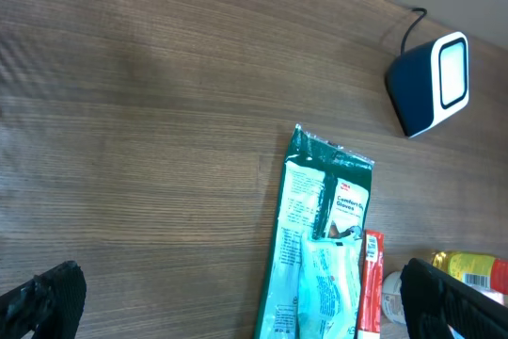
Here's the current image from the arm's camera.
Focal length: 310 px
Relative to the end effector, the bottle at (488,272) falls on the right.
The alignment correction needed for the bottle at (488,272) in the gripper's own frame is 30.9 cm to the right and 21.1 cm down.
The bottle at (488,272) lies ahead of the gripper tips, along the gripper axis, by 21.5 cm.
